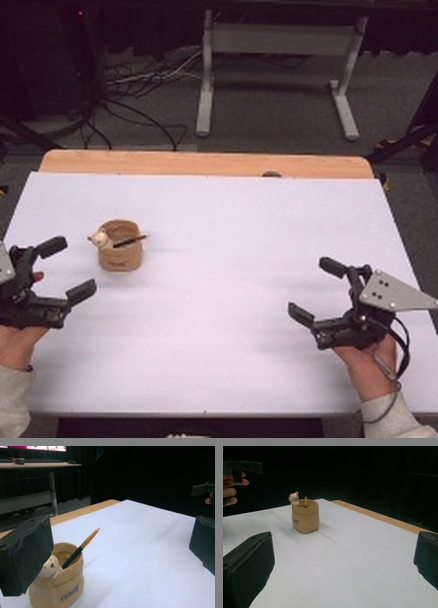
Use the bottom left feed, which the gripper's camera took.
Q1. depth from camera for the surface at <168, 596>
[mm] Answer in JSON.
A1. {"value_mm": 253}

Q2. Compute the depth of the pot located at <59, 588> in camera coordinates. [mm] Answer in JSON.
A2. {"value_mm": 197}

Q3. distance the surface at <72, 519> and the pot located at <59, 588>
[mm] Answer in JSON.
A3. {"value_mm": 345}

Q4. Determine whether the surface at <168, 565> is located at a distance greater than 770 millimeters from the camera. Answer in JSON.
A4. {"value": false}

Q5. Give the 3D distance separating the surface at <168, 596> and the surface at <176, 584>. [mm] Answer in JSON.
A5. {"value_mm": 38}

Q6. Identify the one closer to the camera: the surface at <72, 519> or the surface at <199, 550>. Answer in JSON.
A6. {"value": "surface at <199, 550>"}

